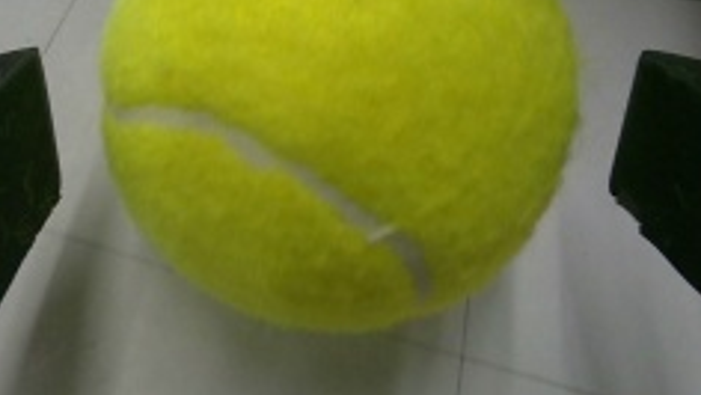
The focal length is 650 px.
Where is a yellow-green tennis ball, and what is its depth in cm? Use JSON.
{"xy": [340, 81], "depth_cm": 6.6}
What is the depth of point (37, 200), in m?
0.084
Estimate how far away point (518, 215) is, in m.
0.075
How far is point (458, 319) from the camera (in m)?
0.119
